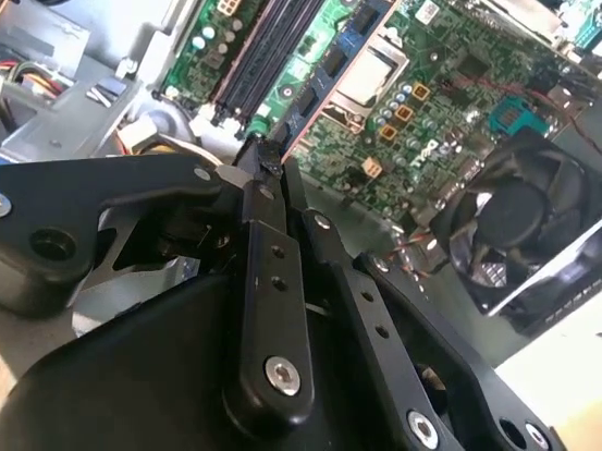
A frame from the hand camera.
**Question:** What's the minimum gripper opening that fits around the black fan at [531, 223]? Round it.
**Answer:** 9 cm

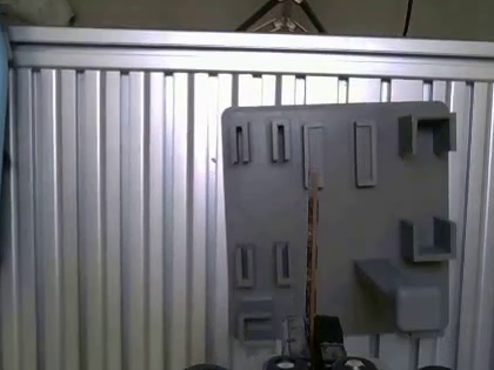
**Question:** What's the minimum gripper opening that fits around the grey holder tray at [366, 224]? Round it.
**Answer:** 20 cm

